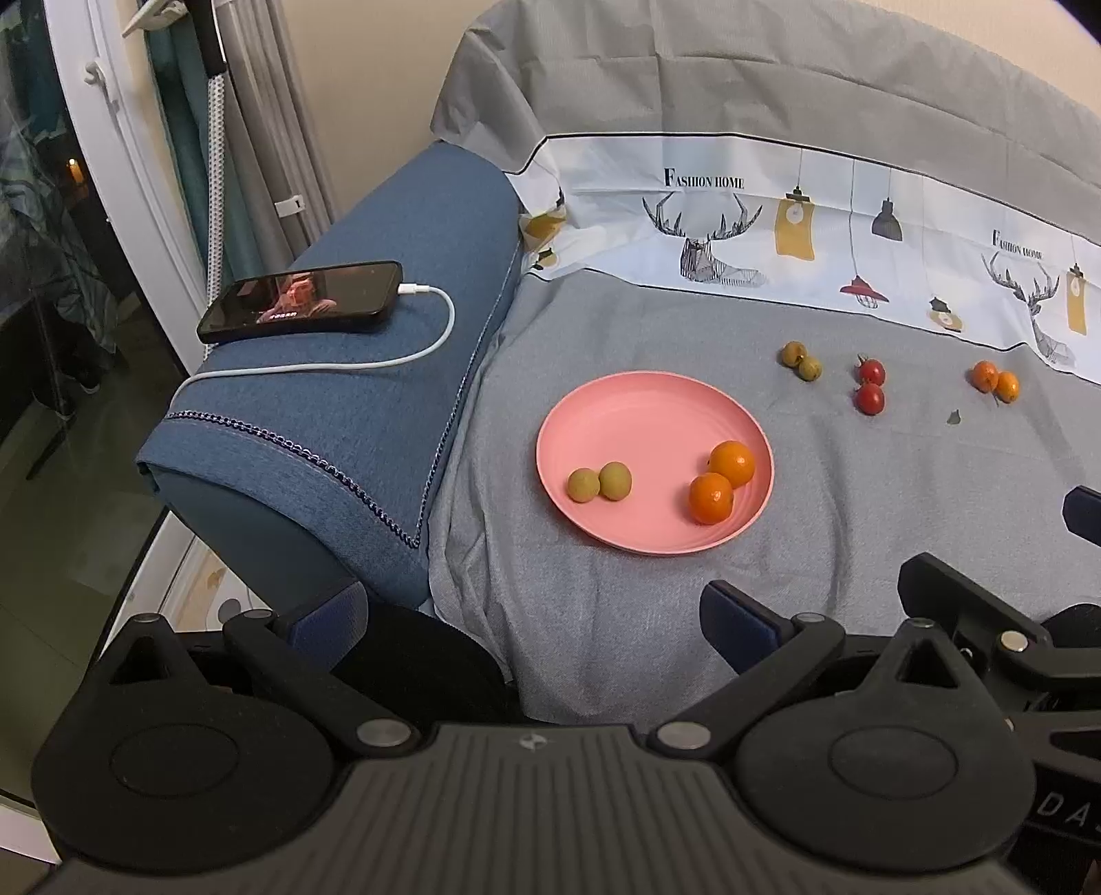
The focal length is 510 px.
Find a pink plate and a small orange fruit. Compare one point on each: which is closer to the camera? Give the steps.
Pink plate: at (659, 424), depth ≈ 45.7 cm
Small orange fruit: at (709, 492), depth ≈ 37.3 cm
Comparison: 37.3 < 45.7
Closer to the camera: small orange fruit
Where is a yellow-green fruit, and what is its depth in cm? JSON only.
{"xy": [613, 476], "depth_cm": 40.2}
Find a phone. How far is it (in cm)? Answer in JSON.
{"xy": [345, 297], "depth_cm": 34.5}
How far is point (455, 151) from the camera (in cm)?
63.5
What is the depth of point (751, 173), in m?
0.621
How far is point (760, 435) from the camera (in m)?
0.417
